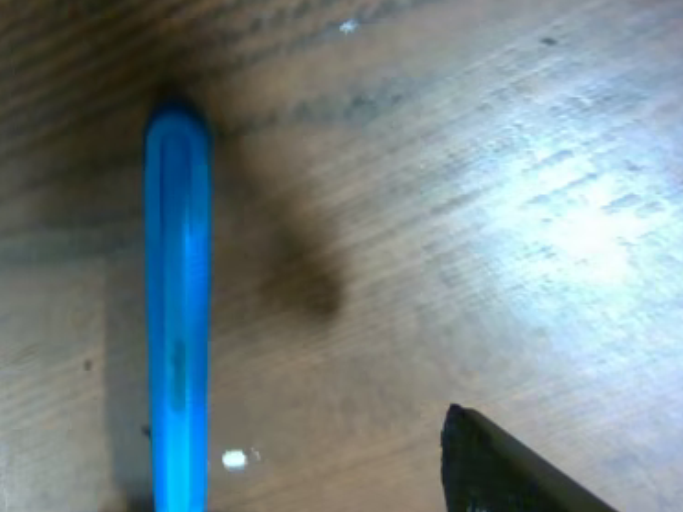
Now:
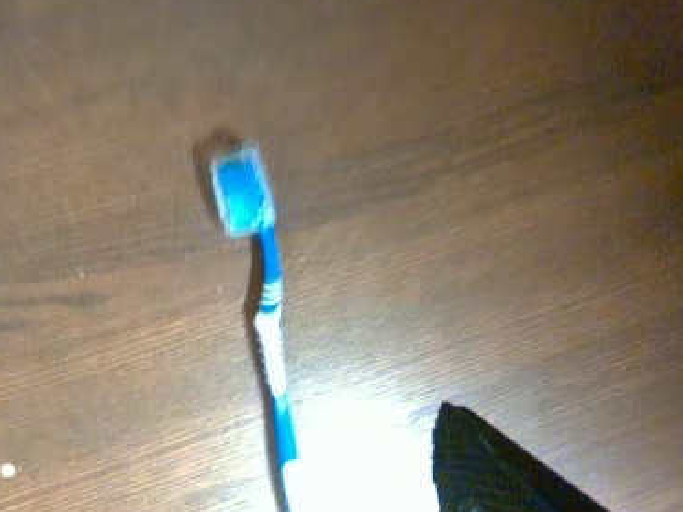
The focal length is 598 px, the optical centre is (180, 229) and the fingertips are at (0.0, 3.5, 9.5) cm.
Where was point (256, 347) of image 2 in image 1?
out of view
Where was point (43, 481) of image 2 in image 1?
[304, 465]
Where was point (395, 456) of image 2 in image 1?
out of view
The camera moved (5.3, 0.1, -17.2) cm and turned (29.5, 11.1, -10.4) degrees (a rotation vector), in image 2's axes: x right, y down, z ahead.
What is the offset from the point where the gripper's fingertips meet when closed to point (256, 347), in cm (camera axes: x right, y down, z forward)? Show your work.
Match in image 1: out of view, so can't triangulate
Estimated depth: about 27.8 cm
Right of the camera = (x - centre x) * depth / focal length = (256 - 180) * 27.8 / 598 = 3.5 cm
Down from the camera = (y - centre y) * depth / focal length = (347 - 229) * 27.8 / 598 = 5.5 cm
From the fingertips = (right, down, depth) - fingertips = (3.5, 5.5, 27.8) - (0.0, 3.5, 9.5) = (3.5, 2.0, 18.3) cm
Between the fingers? no
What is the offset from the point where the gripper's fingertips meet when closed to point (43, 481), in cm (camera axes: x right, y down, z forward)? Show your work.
Match in image 1: (304, 465)
Lens distortion: small
Corrected for the turn = (304, 465) rotated by (-29.5, -11.1, 10.4) degrees = (113, 976)
Shift in y = 976 - 481 = 495 px
Pixels from centre = 976 - 229 = 747 px
Depth = (focal length * move down - pixels from centre * move ahead) / shift = (598 * 0.1 - 747 * (-17.2)) / 495 = (59.8 - (-12848.4)) / 495 = 12908.2 / 495 = 26.1 cm
Right of the camera = (x - centre x) * depth / focal length = (43 - 180) * 26.1 / 598 = -6.0 cm
Down from the camera = (y - centre y) * depth / focal length = (481 - 229) * 26.1 / 598 = 11.0 cm
From the fingertips = (right, down, depth) - fingertips = (-6.0, 11.0, 26.1) - (0.0, 3.5, 9.5) = (-6.0, 7.5, 16.6) cm
Between the fingers? no
